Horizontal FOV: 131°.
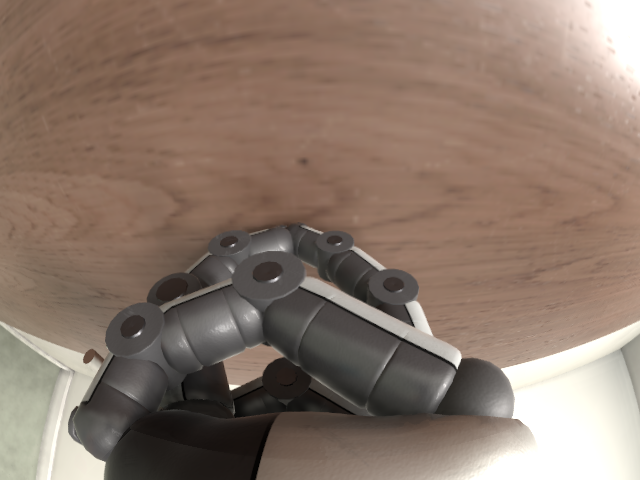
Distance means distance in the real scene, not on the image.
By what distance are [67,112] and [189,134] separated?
7.3 cm

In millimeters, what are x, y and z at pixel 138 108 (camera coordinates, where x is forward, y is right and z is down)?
(93, -77, -56)

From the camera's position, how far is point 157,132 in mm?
101

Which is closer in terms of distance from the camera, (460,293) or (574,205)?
(574,205)

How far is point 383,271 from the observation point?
0.096 metres

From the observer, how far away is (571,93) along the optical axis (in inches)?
3.10

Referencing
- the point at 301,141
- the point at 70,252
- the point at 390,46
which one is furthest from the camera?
the point at 70,252

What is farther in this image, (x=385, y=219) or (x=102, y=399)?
(x=385, y=219)

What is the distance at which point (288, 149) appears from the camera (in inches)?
4.31

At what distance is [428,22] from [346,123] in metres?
0.051

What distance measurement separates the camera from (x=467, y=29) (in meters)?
0.071

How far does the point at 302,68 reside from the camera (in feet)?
0.285

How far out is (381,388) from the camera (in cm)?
4.1

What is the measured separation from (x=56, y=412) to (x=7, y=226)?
1.226 meters

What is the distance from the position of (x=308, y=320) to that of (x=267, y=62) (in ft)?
0.284

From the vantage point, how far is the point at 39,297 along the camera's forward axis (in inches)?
8.54

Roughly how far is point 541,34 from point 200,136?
0.149 metres

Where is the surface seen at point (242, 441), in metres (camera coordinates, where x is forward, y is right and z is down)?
(0.030, -0.010, 0.027)

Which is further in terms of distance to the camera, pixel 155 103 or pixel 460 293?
pixel 460 293

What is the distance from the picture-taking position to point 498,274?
0.537 feet

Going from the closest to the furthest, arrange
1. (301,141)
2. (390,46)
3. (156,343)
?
1. (156,343)
2. (390,46)
3. (301,141)

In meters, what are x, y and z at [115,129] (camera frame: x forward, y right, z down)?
(0.098, -0.094, -0.051)

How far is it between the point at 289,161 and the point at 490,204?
10.2 cm
